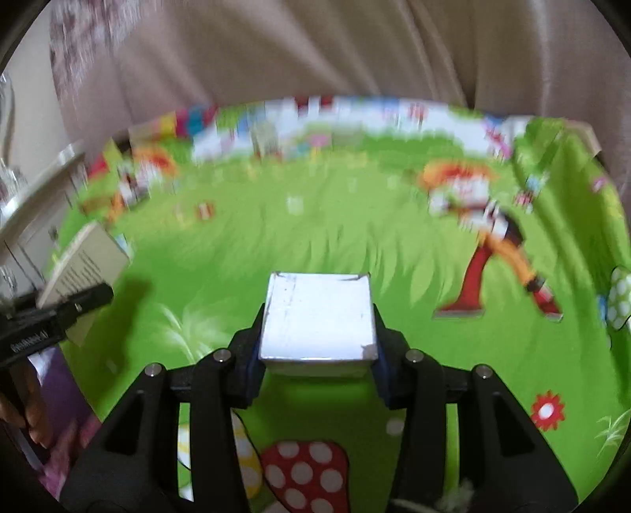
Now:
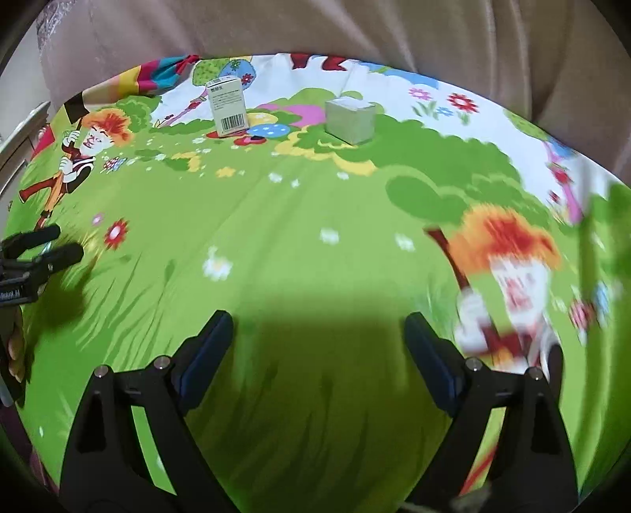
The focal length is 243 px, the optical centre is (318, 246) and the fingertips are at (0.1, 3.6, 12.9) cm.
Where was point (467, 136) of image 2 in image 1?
[424, 128]
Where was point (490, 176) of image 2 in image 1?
[441, 147]
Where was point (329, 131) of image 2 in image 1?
[336, 145]
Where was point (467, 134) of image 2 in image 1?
[423, 128]
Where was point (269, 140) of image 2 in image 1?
[300, 156]
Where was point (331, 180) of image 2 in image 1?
[345, 169]
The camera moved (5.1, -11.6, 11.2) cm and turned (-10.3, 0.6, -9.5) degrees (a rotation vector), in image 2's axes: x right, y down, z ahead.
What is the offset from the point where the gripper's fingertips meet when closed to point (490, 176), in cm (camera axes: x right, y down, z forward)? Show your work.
Same point in image 1: (441, 147)
Lens distortion: too large to triangulate
Estimated depth ≈ 19.4 cm
Right of the camera ≈ 17.3 cm
Down from the camera ≈ -7.1 cm
Offset = (right, down, depth) − fingertips = (17.3, -7.1, 19.4) − (0.1, 3.6, 12.9) = (17.2, -10.7, 6.5) cm
Between the fingers? no
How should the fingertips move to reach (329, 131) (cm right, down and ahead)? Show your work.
Same point in image 1: (336, 145)
Lens distortion: too large to triangulate
Estimated depth ≈ 24.5 cm
Right of the camera ≈ 1.1 cm
Down from the camera ≈ -12.6 cm
Offset = (right, down, depth) − fingertips = (1.1, -12.6, 24.5) − (0.1, 3.6, 12.9) = (1.0, -16.2, 11.6) cm
Between the fingers? no
